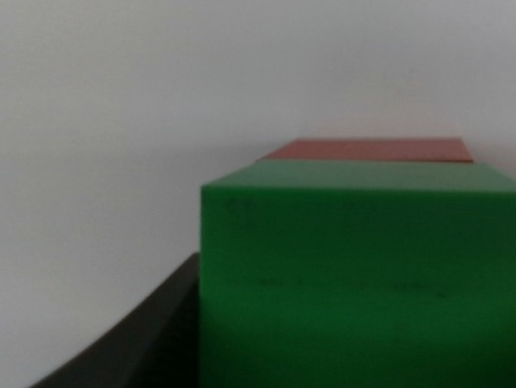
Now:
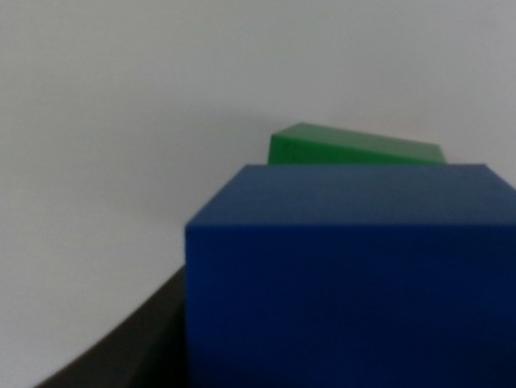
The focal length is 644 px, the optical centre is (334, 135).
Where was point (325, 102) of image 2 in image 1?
[257, 94]
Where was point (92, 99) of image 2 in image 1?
out of view
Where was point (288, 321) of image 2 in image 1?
moved
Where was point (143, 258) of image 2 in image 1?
hidden
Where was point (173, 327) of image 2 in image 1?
on the gripper
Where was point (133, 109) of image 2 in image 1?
[7, 177]
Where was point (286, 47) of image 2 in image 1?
[183, 35]
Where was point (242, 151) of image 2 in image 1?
[167, 192]
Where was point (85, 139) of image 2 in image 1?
out of view
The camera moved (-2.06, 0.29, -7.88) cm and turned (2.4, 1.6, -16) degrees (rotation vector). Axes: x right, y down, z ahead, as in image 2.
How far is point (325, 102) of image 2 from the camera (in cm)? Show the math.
Match in image 1: (257, 94)
Lens distortion: small
Corrected for the turn = (257, 94) rotated by (-2.4, -1.6, 16) degrees = (250, 98)
Shift in x = 250 − 325 = -75 px
Pixels from centre = 250 − 334 = -84 px
Depth = (focal length × move right − pixels from centre × move ahead) ÷ shift = (644 × (-2.06) − (-84) × (-7.88)) ÷ (-75) = (-1326.64 − 661.92) ÷ (-75) = -1988.56 ÷ (-75) = 26.5 cm
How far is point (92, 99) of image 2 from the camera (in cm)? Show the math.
Match in image 1: out of view, so can't triangulate
Depth by eye ≈ 27.3 cm
